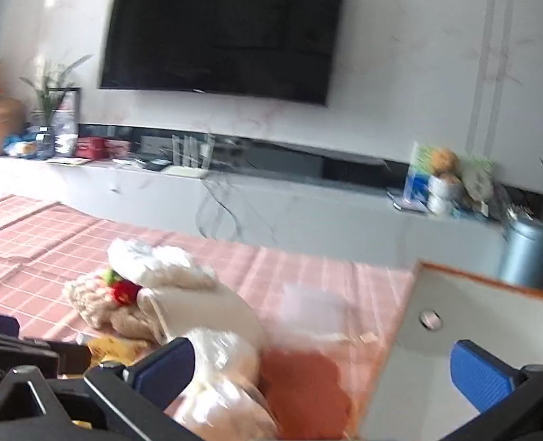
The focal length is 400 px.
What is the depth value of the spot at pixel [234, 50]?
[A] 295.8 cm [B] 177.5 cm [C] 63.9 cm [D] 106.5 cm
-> B
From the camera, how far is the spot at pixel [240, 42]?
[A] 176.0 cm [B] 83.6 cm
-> A
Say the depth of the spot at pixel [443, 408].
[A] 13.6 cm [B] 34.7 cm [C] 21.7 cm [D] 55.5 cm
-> B
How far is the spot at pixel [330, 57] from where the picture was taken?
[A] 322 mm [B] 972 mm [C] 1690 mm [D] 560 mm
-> C
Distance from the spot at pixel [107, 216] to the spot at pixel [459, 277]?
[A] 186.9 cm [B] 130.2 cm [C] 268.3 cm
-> A
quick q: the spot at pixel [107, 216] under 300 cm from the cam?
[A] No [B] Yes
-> B
